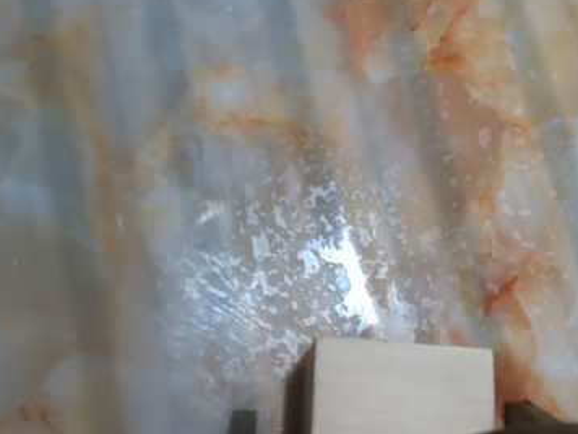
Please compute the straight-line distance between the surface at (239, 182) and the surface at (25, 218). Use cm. 7.8 cm.
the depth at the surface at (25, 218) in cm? 25.9 cm.
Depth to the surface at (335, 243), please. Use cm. 26.6 cm.
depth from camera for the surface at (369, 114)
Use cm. 28.0 cm.
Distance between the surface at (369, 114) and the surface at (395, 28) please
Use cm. 3.8 cm.
